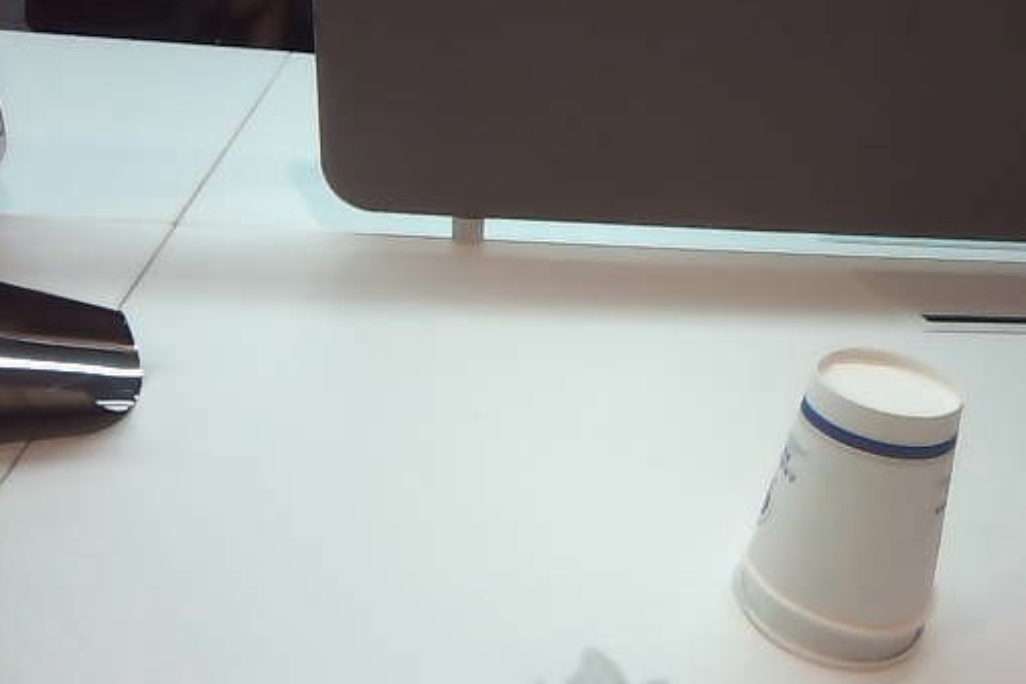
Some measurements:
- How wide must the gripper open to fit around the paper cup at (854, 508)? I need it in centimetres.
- 6.2 centimetres or so.
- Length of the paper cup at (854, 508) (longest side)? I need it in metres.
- I make the paper cup at (854, 508) about 0.114 metres.
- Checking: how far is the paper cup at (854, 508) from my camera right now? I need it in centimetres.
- Close to 31.3 centimetres.
